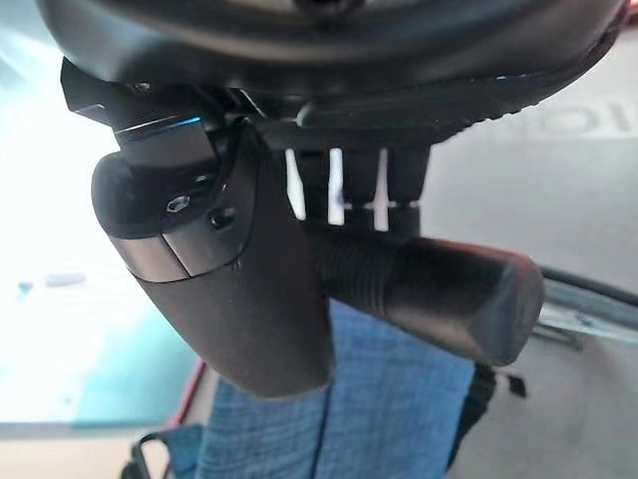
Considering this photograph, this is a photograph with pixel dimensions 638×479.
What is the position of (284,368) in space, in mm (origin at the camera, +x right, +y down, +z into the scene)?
(-9, 34, 79)

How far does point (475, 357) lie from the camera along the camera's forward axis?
74 mm

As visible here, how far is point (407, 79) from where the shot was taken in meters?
0.05

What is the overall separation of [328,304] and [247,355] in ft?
0.09

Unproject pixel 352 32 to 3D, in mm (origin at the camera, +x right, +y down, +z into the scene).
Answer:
(5, -28, 43)

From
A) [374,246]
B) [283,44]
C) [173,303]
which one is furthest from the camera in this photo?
[374,246]

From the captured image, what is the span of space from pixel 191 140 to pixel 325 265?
5.8cm

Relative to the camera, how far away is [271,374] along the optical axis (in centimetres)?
7.9

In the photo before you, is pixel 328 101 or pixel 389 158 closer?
pixel 328 101

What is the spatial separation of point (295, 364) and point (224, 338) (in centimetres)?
2.1

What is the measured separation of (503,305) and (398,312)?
0.03m

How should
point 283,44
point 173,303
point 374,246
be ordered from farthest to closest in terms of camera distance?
point 374,246 → point 173,303 → point 283,44

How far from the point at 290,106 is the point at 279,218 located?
2.3 cm

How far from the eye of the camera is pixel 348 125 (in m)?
0.07

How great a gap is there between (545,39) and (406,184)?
76 millimetres

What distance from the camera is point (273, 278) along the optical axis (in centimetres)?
6.6

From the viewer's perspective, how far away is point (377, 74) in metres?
0.05

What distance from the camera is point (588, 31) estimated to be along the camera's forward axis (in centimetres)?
4.7

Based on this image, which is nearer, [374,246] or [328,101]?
[328,101]

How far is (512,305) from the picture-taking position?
0.07 m

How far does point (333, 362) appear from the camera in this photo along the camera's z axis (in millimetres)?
91

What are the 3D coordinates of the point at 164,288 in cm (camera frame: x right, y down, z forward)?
(-3.1, 1.0, 6.0)

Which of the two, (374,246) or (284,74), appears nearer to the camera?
(284,74)
